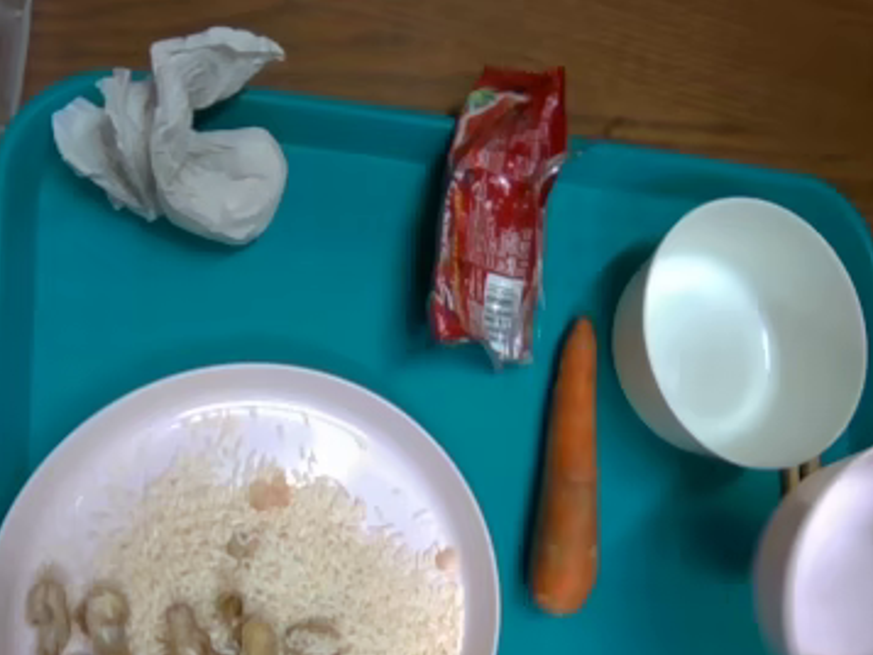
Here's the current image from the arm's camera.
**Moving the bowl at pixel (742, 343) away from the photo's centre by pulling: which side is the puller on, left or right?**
right

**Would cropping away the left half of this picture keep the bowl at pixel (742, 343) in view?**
yes

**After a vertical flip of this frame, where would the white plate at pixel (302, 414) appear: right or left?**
left

